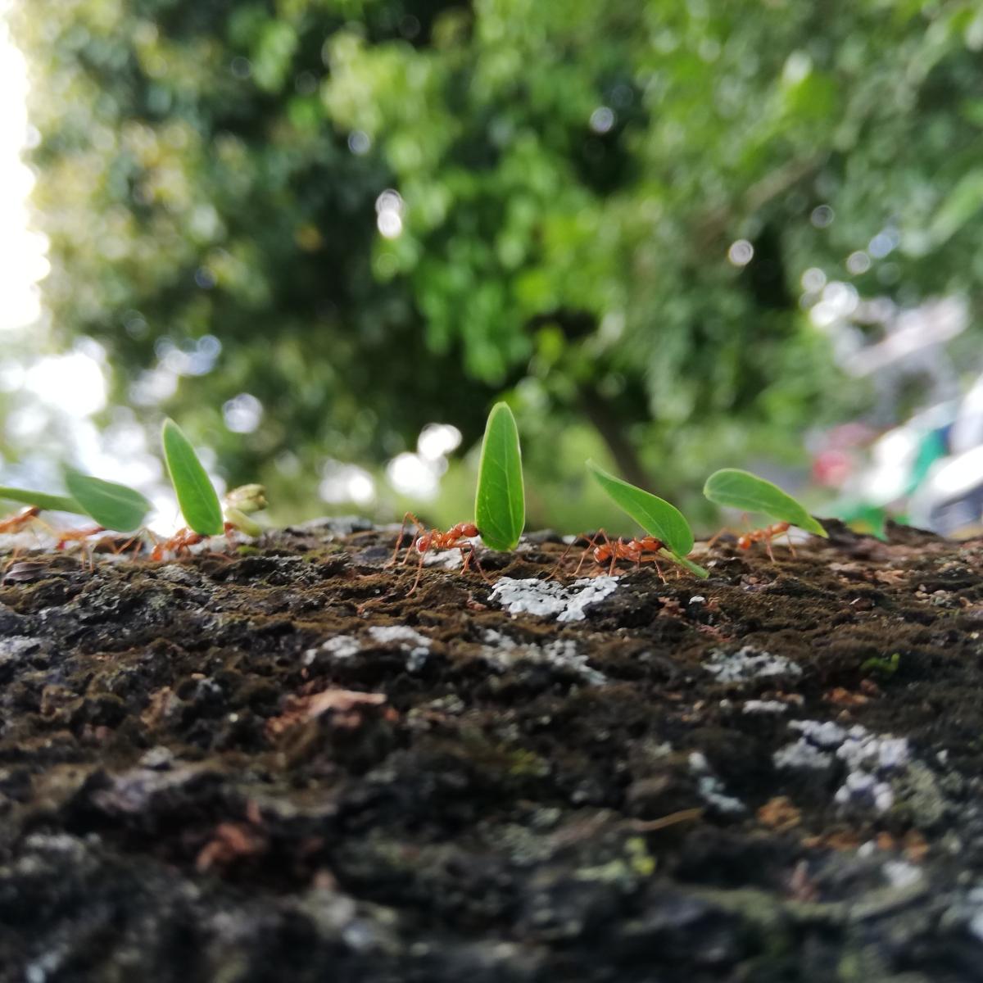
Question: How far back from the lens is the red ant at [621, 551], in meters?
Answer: The camera is 0.11 m from the red ant at [621, 551].

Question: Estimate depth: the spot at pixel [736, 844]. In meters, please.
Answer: About 0.07 m.

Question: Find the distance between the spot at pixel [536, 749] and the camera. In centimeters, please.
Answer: About 8 cm.

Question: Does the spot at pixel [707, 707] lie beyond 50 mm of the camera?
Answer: Yes.

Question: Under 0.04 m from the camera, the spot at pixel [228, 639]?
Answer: No.

